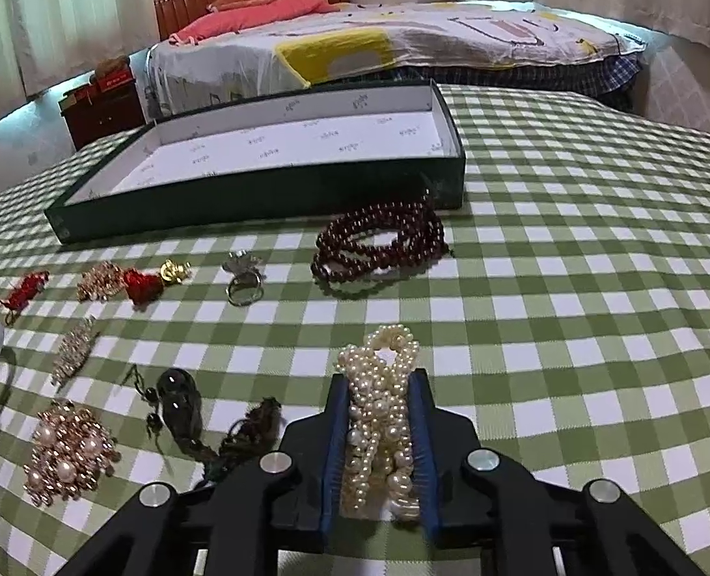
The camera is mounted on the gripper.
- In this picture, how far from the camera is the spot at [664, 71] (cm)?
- 100.6 centimetres
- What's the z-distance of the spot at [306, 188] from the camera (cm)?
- 22.9 centimetres
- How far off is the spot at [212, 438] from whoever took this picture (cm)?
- 13.6 centimetres
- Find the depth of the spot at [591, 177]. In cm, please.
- 25.3 centimetres
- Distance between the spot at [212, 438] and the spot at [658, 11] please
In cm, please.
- 172.9 centimetres
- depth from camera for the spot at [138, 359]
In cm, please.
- 17.0 centimetres
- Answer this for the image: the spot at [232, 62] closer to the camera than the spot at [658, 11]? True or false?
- true
